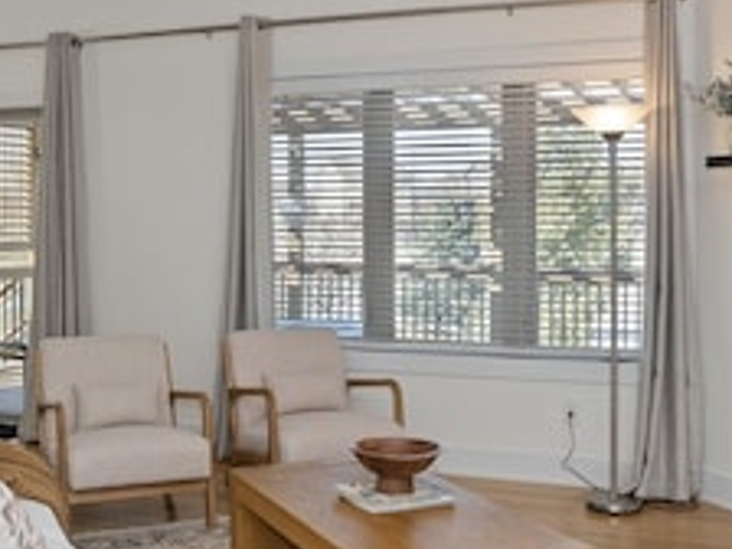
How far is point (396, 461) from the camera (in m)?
3.337
